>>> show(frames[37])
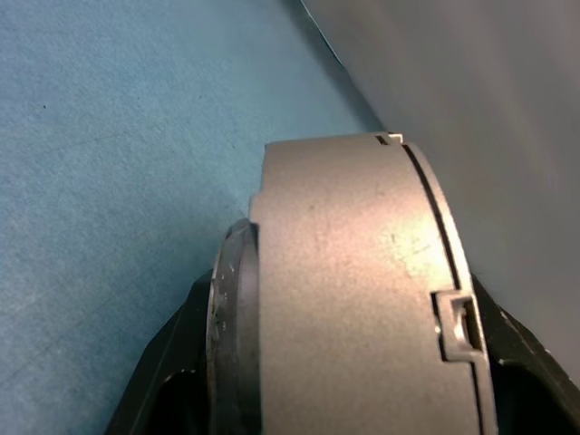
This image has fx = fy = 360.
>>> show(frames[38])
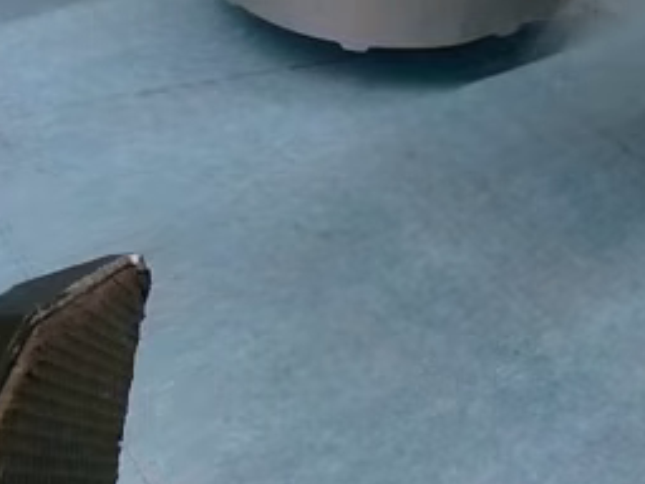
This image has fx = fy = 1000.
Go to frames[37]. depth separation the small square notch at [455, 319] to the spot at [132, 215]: 2 inches
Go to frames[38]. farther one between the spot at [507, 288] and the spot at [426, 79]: The spot at [426, 79]
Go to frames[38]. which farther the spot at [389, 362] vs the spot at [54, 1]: The spot at [54, 1]
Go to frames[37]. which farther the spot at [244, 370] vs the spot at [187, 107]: The spot at [187, 107]
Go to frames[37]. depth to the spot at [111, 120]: 5 inches
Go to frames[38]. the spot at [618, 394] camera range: 6 inches
